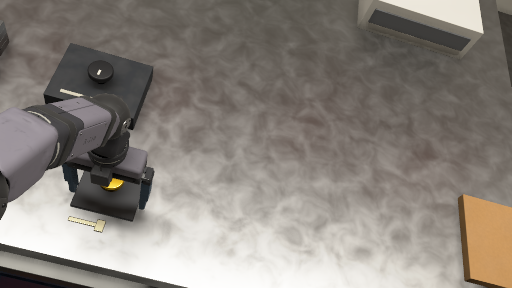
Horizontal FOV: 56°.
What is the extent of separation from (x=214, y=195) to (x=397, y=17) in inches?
31.02

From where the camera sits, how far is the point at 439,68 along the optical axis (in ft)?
4.838

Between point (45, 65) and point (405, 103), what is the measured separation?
3.128ft

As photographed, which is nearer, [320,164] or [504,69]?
[320,164]

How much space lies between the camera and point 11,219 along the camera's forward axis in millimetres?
938

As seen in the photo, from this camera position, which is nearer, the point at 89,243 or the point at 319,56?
the point at 89,243

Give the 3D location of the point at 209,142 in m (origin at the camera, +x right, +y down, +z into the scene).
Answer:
(-0.110, -0.004, 1.138)

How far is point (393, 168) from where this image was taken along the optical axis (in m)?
1.231

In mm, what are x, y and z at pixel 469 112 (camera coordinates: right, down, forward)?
(626, -92, 1406)

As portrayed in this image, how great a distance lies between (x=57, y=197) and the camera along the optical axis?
3.224ft

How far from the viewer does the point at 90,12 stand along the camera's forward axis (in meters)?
1.256

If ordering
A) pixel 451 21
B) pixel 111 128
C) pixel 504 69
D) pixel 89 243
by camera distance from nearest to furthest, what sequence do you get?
pixel 111 128 → pixel 89 243 → pixel 451 21 → pixel 504 69

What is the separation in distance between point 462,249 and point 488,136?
1.290 feet

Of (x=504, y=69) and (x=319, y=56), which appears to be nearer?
(x=319, y=56)

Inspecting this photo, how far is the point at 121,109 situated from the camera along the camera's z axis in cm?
71.6

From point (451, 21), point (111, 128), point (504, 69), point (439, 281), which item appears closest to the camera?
point (111, 128)

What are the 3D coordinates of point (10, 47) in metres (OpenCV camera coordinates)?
(-0.584, -0.230, 1.142)

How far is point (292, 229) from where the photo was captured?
1.073 m

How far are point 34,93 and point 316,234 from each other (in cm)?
71.6

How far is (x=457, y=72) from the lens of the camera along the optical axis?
1.485 metres

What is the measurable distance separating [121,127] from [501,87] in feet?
4.111

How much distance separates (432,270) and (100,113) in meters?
0.837

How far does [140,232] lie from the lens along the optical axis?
0.987 m
